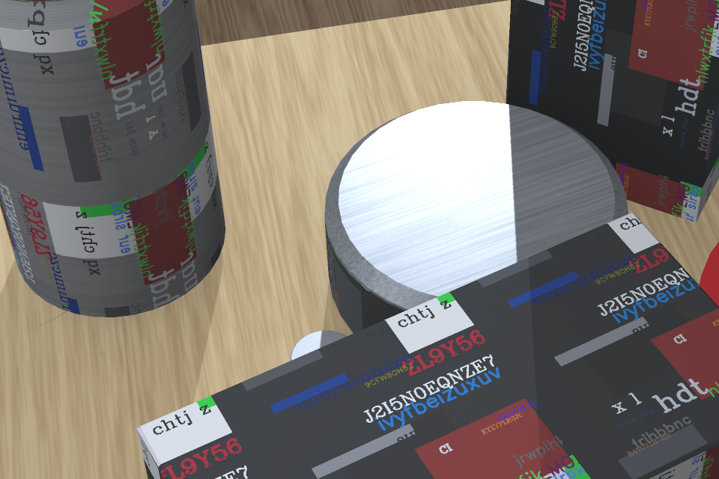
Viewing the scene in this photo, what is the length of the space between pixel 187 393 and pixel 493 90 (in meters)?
0.15

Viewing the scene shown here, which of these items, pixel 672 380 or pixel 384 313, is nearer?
pixel 672 380

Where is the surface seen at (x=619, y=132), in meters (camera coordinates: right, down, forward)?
(0.077, -0.032, 0.472)

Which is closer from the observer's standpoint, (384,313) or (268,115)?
(384,313)

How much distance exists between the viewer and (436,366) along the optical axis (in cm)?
36.1

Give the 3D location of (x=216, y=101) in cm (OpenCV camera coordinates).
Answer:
(-4.7, -4.6, 52.7)

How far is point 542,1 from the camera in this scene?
0.45 meters

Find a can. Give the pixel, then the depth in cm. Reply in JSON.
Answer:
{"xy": [457, 203], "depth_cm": 44.4}

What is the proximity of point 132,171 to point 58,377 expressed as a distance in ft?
0.23

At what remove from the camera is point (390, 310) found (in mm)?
429

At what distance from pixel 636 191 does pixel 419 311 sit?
0.449ft

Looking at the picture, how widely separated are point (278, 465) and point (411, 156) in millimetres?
138

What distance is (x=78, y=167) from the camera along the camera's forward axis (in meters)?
0.41

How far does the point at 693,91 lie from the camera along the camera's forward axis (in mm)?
447

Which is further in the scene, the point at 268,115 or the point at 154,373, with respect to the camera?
the point at 268,115

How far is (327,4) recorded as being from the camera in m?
2.03

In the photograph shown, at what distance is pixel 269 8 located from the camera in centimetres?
202.6

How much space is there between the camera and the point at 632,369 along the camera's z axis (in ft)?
1.18
